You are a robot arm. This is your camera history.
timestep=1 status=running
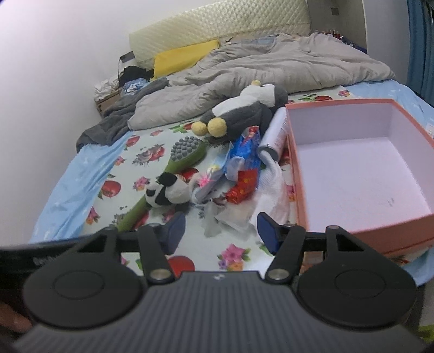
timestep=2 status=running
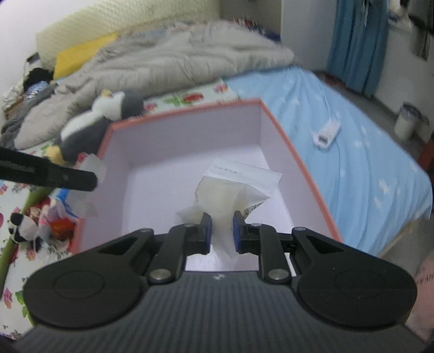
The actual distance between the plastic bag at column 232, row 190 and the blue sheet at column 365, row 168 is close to 39.4 centimetres.
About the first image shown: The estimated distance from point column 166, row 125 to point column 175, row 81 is 37.2 centimetres.
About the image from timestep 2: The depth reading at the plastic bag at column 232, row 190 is 15.1 centimetres.
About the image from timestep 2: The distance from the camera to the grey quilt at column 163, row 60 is 63.4 centimetres.
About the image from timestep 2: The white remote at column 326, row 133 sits 45.6 centimetres from the camera.
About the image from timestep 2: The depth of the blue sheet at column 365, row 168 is 37.4 centimetres.
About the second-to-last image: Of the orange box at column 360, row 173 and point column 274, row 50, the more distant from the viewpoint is point column 274, row 50.
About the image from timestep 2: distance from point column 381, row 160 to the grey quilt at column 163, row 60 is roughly 75.9 centimetres
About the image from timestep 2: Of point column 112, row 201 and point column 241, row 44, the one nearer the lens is point column 112, row 201.
